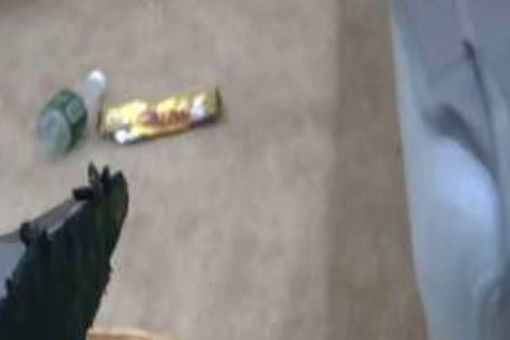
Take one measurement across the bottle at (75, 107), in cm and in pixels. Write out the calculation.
Physical span ≈ 15.9 cm
Opposite edges: (43, 144), (104, 75)
Span in the image = √((104 - 43)² + (144 - 75)²) = 92 px
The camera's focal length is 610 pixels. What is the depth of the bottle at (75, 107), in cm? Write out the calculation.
Distance from the camera = focal length · physical span / span in the image = 610 · 15.9 / 92 = 105.4 cm
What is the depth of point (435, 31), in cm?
47.2
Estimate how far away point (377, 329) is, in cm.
71.6
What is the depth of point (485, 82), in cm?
39.4
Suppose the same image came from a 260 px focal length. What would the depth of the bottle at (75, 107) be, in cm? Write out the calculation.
Distance from the camera = focal length · physical span / span in the image = 260 · 15.9 / 92 = 44.9 cm
